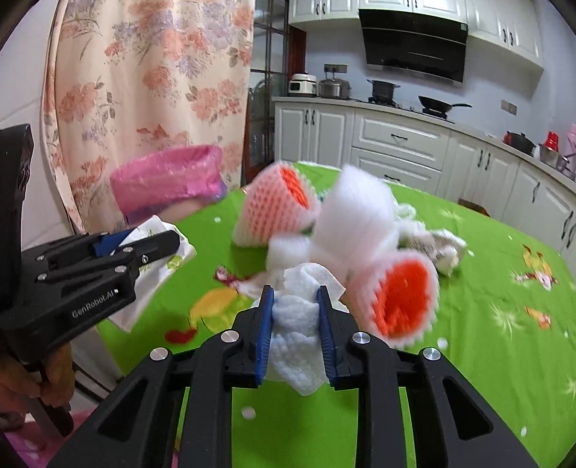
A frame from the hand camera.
Order pixel column 296, row 41 and pixel column 245, row 48 by distance to the camera: which is closest?
=> pixel column 245, row 48
Along the viewing direction, how far away is pixel column 326, row 215 in mm? Number only.
=> 176
From the camera, how far is pixel column 414, row 177 in mm? Number only.
=> 1507
ok so pixel column 476, row 179 and pixel column 232, row 157, which one is further away from the camera in this shot
=> pixel column 476, row 179
Compute the depth of pixel column 327, row 346 in camera coordinates. Use mm. Number only.
=> 78
